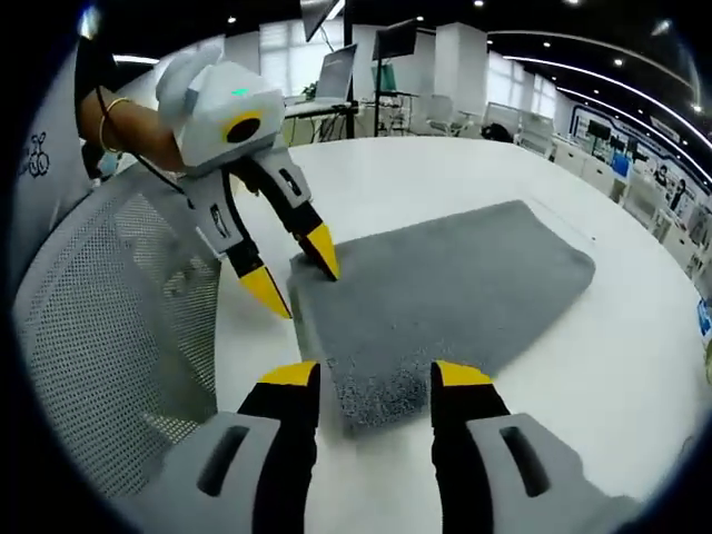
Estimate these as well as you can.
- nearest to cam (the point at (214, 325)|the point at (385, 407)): The point at (385, 407)
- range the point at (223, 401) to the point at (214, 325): 3.0 inches
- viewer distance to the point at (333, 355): 6.3 inches
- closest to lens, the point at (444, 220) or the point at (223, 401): The point at (223, 401)
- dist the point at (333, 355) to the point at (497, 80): 233.9 inches
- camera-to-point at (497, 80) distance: 136.4 inches
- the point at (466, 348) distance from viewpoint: 6.4 inches
